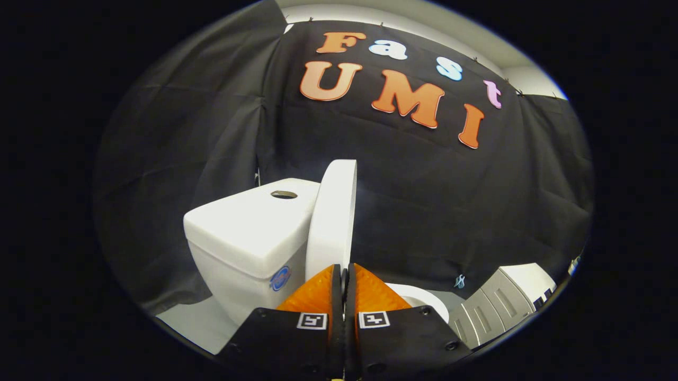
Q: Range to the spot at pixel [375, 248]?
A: 1126 millimetres
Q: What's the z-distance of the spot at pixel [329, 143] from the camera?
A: 985 millimetres
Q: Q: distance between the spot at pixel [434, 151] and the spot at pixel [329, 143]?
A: 638 millimetres
